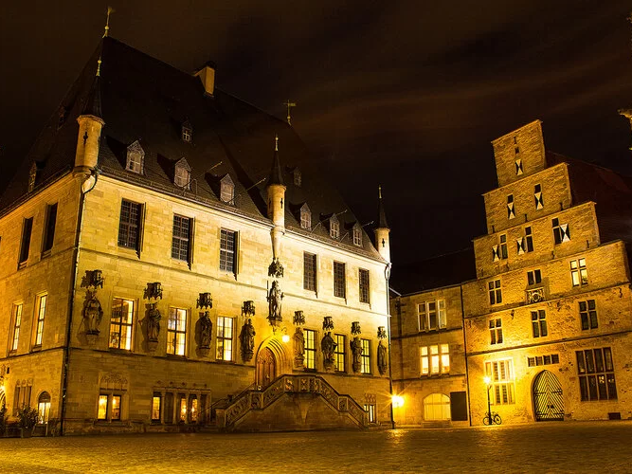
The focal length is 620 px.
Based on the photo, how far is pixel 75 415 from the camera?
2074 cm

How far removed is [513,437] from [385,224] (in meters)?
22.4

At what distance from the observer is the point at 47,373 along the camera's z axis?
21665mm

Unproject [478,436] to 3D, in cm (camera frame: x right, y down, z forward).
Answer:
(390, 480, 1503)

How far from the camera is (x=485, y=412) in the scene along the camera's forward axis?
1279 inches

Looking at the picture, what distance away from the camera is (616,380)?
2718 cm

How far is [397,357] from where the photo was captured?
3819 cm

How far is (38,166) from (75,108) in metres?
3.11

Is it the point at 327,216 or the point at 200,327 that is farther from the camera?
the point at 327,216

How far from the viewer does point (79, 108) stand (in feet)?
89.3

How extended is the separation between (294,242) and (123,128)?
9475 millimetres

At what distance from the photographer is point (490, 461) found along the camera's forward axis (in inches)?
329

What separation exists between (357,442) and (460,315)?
73.5 ft

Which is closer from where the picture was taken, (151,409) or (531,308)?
(151,409)

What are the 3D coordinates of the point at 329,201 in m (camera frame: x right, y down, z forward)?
(0.74, -1.98, 34.84)

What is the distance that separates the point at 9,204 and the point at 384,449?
23330 millimetres

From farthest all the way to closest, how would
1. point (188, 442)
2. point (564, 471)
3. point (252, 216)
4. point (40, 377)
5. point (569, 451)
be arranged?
point (252, 216), point (40, 377), point (188, 442), point (569, 451), point (564, 471)

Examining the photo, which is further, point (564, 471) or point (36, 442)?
point (36, 442)

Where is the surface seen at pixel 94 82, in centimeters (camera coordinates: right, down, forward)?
(-950, -664, 2673)

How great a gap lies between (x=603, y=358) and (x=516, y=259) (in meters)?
6.83

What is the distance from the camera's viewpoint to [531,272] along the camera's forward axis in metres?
31.9

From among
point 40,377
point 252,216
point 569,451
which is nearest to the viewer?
point 569,451

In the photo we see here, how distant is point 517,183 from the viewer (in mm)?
33352
